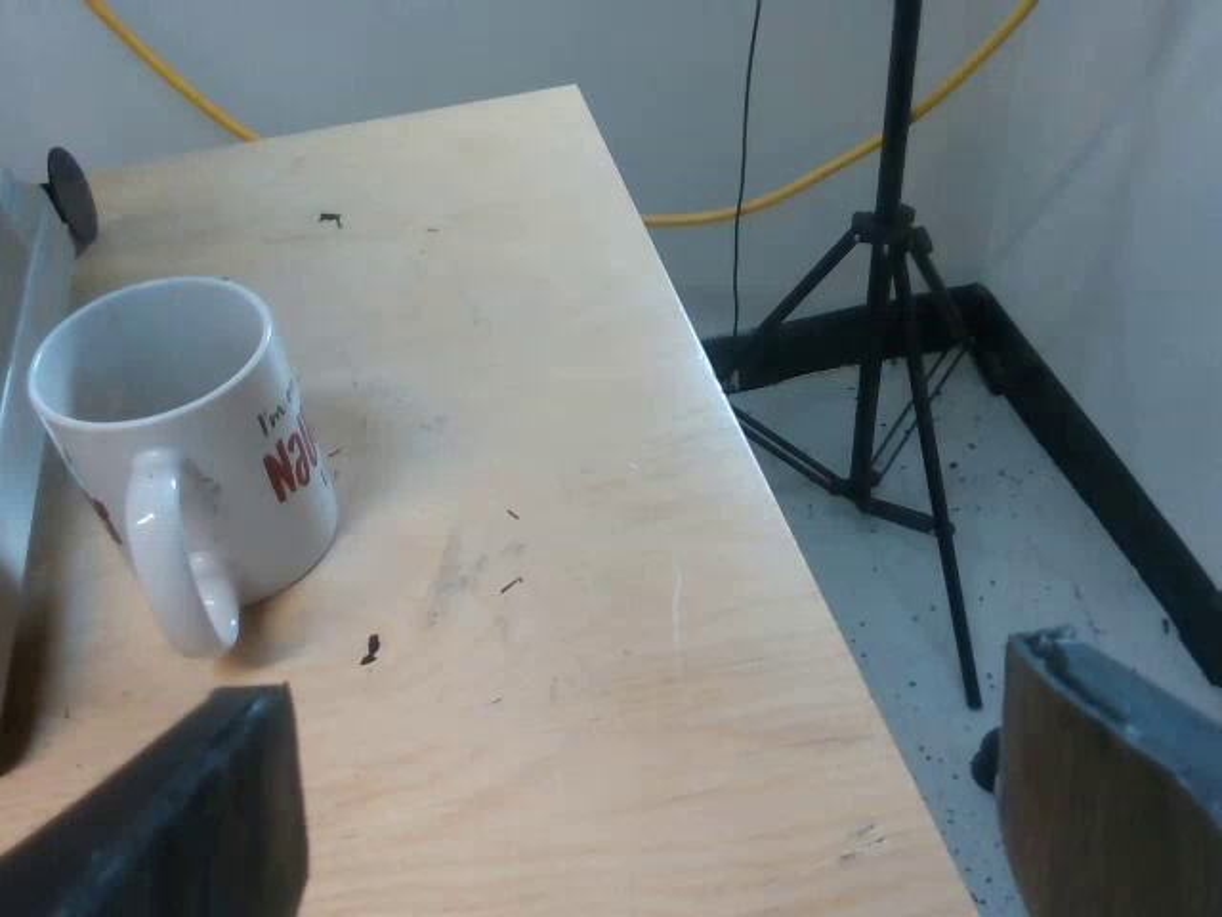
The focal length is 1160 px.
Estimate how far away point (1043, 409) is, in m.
1.53
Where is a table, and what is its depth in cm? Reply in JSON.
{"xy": [573, 574], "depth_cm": 44.1}
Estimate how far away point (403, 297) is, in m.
0.58
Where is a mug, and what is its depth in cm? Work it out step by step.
Position in the image: (182, 449)
Endpoints: (113, 293), (283, 589)
Size in pixels = sqrt((283 - 113)^2 + (589 - 293)^2) = 341 px
True size ≈ 12.3 cm
Distance from the camera = focal length * true size / size in pixels = 1160 * 12.3 / 341 = 41.8 cm
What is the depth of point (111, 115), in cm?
108.3
